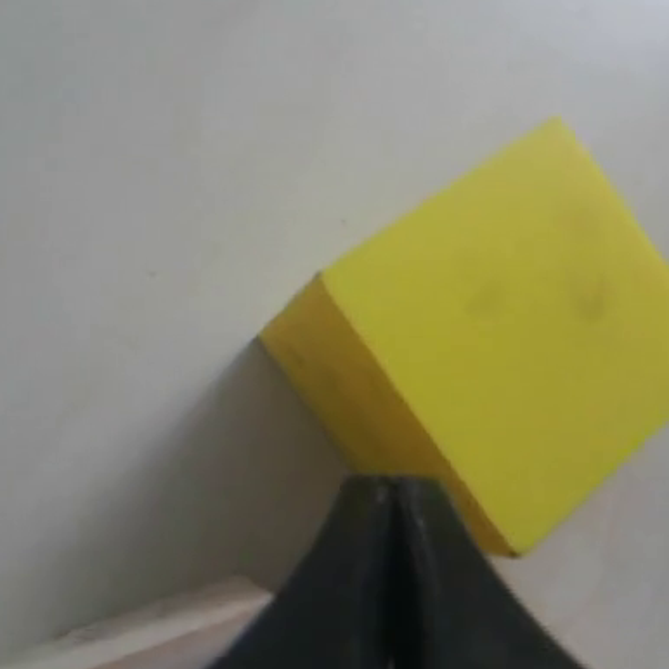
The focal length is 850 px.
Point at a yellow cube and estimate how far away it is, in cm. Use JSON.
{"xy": [505, 342], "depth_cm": 15.0}
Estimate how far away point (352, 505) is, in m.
0.104
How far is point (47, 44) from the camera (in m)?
0.199
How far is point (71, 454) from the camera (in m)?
0.180
